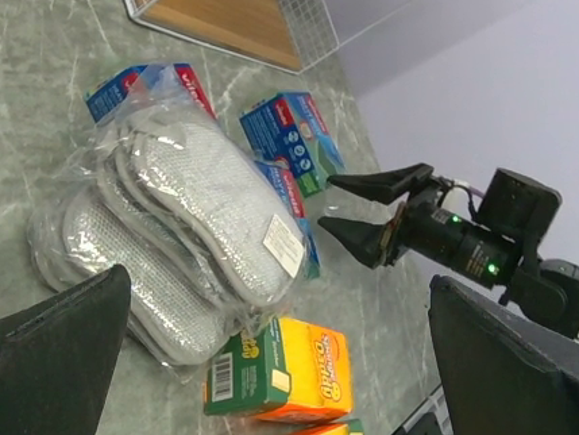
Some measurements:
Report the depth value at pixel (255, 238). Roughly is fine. It's about 360 millimeters away.
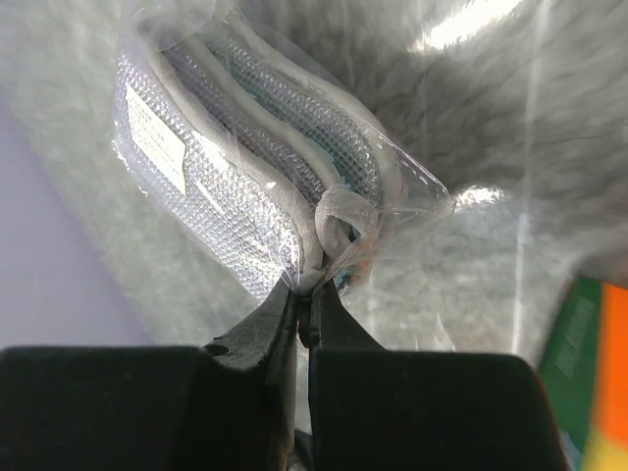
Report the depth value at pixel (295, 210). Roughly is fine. It's about 128 millimeters away.
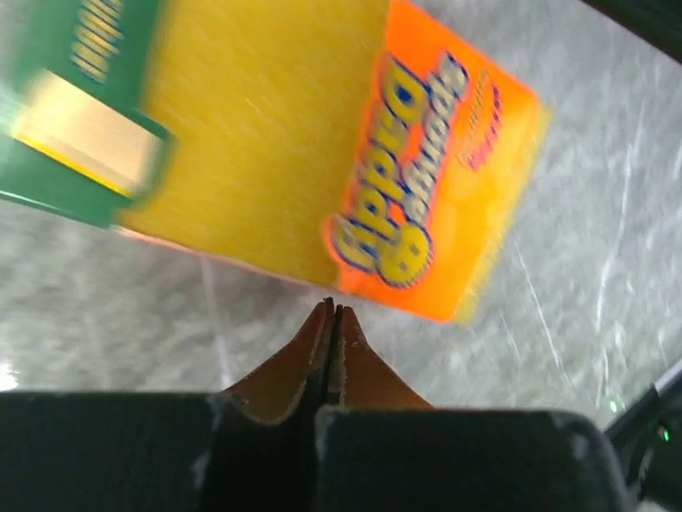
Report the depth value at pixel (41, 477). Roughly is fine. It's about 31 millimeters away.
